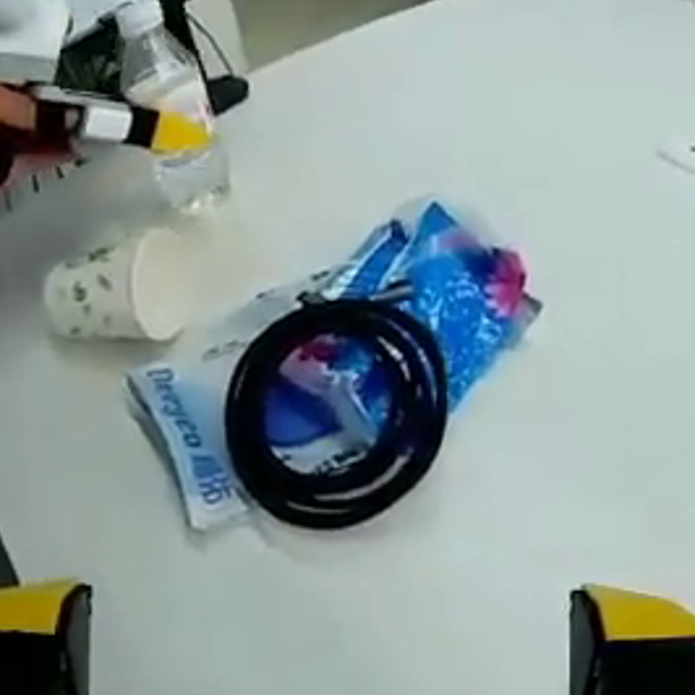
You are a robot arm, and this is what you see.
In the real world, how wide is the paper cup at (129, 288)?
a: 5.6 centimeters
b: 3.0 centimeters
a: 5.6 centimeters
